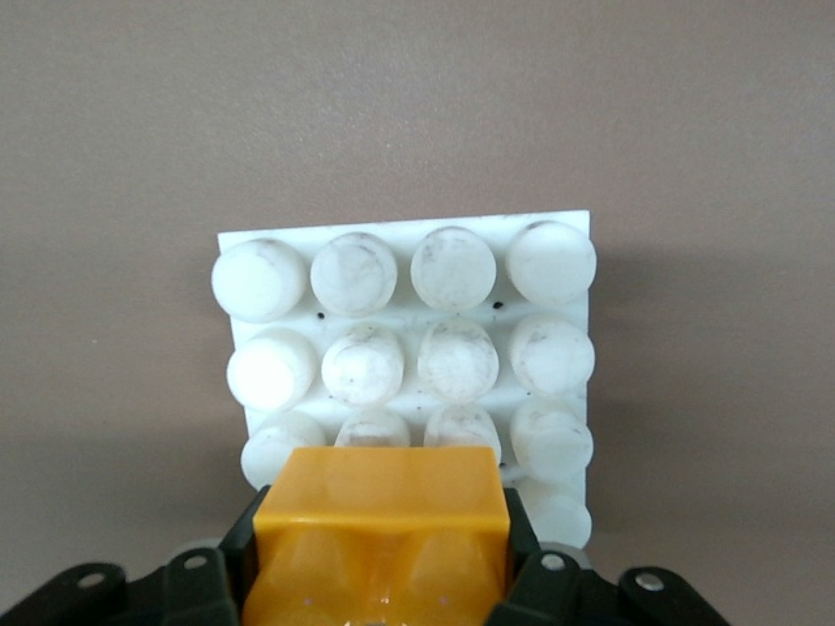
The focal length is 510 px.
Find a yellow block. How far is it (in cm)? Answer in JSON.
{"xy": [379, 515], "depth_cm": 12.0}
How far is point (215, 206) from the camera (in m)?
0.18
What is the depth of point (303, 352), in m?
0.18
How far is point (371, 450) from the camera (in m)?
0.15
